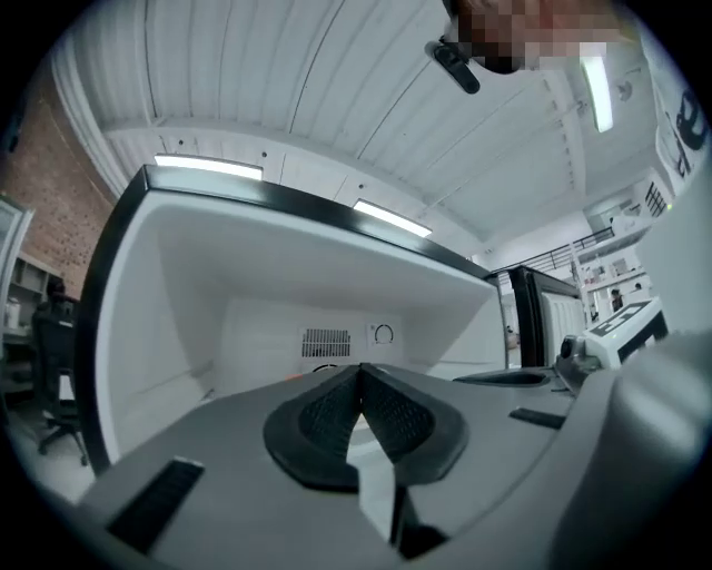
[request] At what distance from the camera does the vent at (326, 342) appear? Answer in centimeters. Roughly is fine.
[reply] About 28 cm from the camera.
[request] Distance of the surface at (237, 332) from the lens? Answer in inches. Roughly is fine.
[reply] Maybe 8 in.
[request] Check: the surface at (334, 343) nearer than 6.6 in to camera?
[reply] no
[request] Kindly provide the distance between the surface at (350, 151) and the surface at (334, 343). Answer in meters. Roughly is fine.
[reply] About 1.87 m, straight-line.
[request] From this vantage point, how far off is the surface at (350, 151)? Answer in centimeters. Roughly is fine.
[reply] Somewhere near 147 cm.
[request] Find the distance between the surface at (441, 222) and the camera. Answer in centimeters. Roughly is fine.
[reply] I'd estimate 233 cm.
